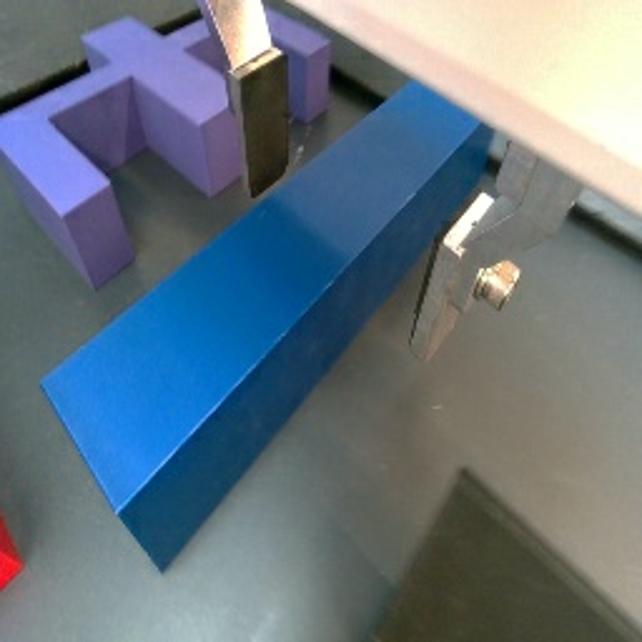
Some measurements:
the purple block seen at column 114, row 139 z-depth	19.6 cm
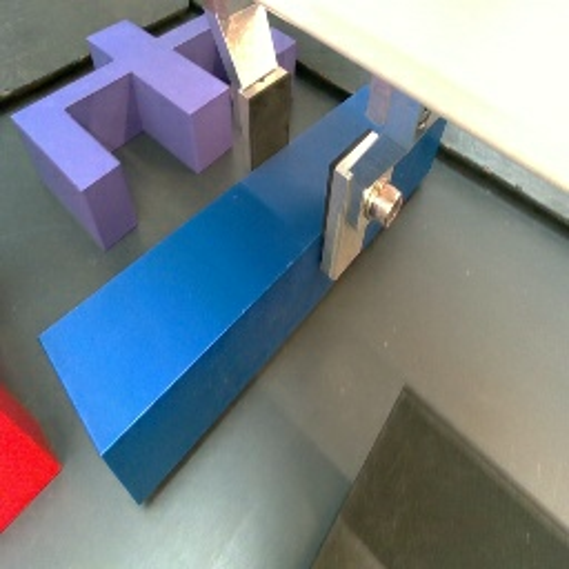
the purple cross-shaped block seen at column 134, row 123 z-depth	21.7 cm
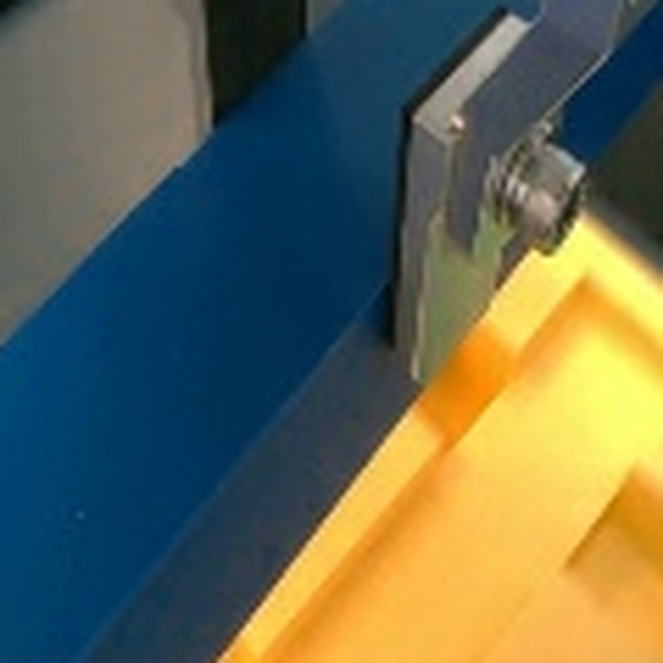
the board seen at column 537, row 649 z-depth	21.5 cm
